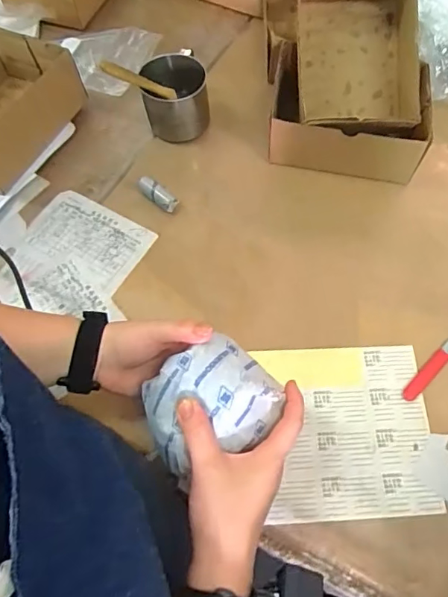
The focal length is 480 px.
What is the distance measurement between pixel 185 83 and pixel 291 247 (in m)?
0.284

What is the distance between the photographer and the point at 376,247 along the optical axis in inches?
23.14

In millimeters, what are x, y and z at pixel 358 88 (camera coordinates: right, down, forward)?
(187, -292, 613)

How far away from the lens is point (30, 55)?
675mm

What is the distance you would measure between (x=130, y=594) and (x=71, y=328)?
9.12 inches

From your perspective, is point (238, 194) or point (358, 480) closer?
point (358, 480)

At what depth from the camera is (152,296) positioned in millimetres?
590

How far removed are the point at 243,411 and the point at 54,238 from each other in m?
0.354

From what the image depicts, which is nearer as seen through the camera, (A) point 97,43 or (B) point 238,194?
(B) point 238,194

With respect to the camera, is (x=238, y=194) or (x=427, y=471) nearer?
(x=427, y=471)

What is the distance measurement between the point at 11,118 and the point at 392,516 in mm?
708

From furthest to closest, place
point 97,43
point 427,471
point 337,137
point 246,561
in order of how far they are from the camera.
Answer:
point 97,43 > point 337,137 > point 427,471 > point 246,561

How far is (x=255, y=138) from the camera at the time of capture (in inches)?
26.44

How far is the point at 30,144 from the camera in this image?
28.89 inches

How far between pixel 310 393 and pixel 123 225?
30.6 centimetres

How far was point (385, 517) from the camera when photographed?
0.486m

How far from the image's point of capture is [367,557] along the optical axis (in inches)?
18.63

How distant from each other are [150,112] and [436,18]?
428 mm

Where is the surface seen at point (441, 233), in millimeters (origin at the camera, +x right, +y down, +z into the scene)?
(282, -85, 592)

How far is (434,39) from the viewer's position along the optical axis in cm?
61.6

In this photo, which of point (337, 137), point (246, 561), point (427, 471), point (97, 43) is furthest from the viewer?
point (97, 43)

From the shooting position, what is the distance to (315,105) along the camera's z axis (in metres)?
0.630

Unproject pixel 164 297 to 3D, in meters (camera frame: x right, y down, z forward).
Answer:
(-0.069, -0.006, 0.590)
